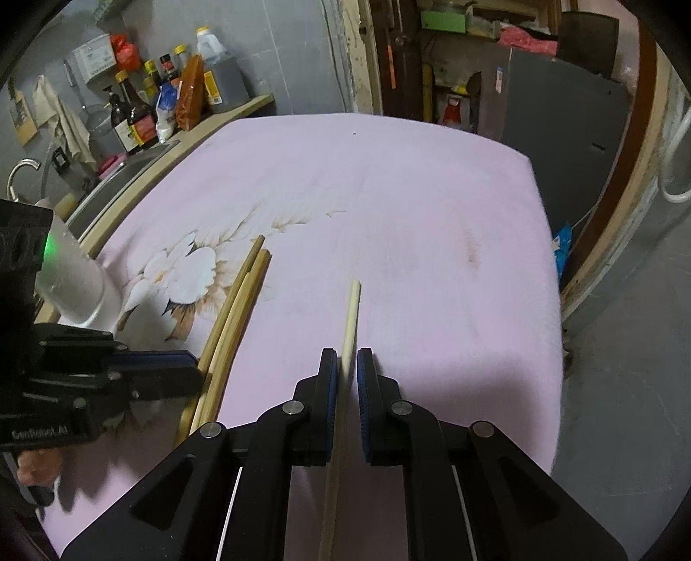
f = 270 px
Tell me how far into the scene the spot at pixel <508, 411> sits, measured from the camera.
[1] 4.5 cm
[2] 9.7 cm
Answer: 2
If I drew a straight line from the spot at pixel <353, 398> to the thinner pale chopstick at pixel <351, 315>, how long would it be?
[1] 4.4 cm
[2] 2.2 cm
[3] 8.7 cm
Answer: 1
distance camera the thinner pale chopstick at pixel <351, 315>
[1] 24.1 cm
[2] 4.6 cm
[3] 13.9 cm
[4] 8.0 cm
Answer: 3
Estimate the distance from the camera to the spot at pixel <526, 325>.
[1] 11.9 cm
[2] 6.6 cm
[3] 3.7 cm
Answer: 1
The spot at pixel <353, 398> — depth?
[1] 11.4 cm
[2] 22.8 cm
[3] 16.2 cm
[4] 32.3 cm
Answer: 1
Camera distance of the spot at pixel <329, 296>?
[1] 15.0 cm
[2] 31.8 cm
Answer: 1
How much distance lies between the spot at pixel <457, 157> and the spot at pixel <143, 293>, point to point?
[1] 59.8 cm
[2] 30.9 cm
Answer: 2
